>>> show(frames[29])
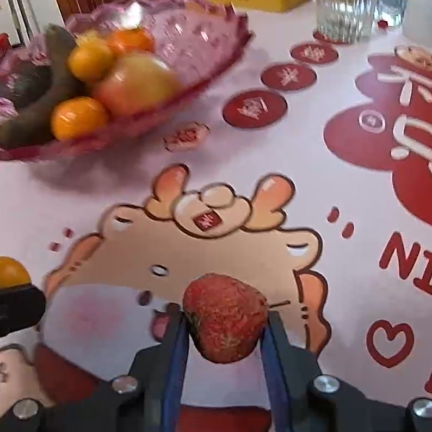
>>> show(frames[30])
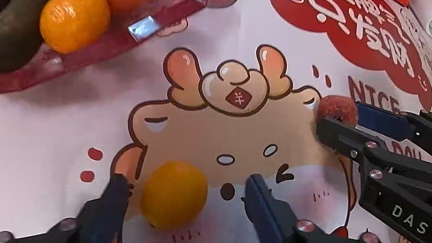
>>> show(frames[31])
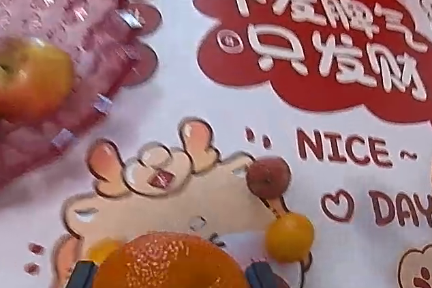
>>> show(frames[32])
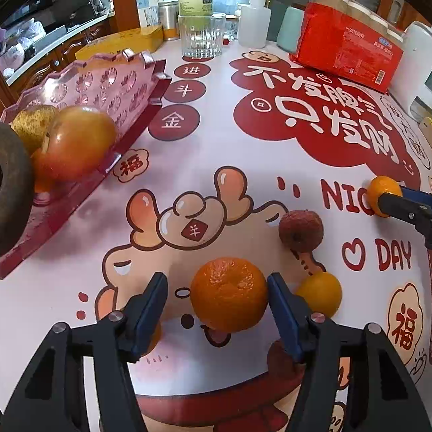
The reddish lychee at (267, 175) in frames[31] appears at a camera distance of 0.29m.
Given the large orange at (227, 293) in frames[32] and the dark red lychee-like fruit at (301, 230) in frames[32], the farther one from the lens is the dark red lychee-like fruit.
